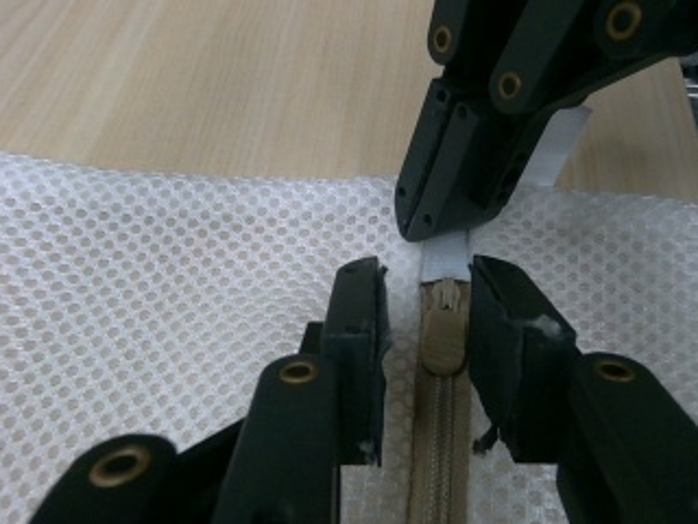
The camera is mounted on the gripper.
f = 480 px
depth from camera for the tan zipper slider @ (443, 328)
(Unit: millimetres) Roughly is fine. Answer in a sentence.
From the lens, the tan zipper slider @ (443, 328) is about 99 mm away.

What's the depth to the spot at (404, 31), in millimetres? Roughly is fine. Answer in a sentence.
The distance between the lens and the spot at (404, 31) is 177 mm.

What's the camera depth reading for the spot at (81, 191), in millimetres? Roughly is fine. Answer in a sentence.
The estimated depth of the spot at (81, 191) from the camera is 137 mm.

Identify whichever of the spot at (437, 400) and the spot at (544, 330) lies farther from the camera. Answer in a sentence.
Seen from the camera, of the spot at (437, 400) and the spot at (544, 330) the further one is the spot at (437, 400).

